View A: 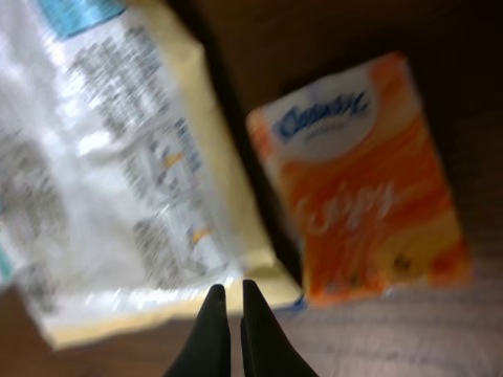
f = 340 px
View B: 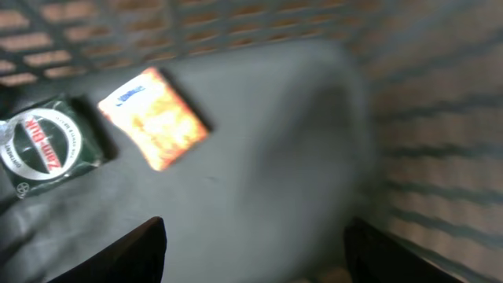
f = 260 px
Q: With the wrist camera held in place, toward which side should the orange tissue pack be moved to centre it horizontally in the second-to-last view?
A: Left.
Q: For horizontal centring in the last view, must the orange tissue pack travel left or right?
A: Right.
